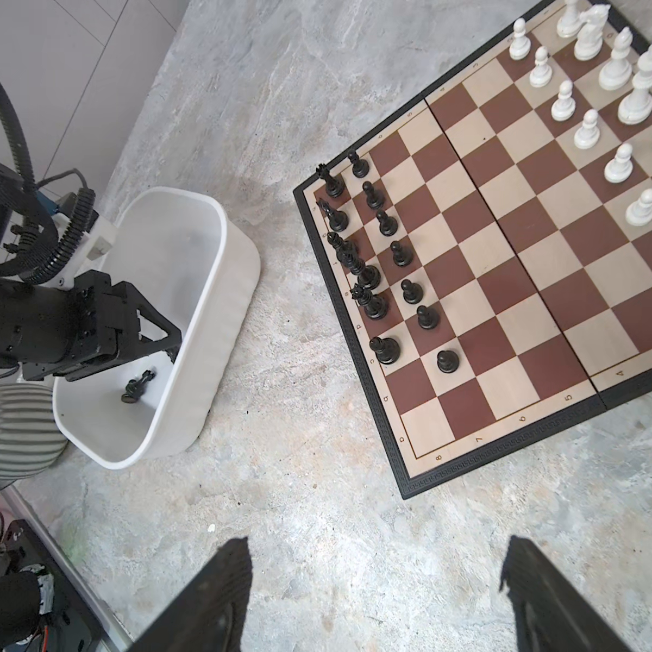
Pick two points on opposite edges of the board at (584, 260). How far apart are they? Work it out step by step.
True size ≈ 29.2 cm
Endpoints: (488, 43), (643, 394)
Apparent size = √((643 - 488)² + (394 - 43)²) = 384 px
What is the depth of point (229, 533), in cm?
33.6
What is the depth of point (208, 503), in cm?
35.2
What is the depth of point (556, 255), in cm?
25.7
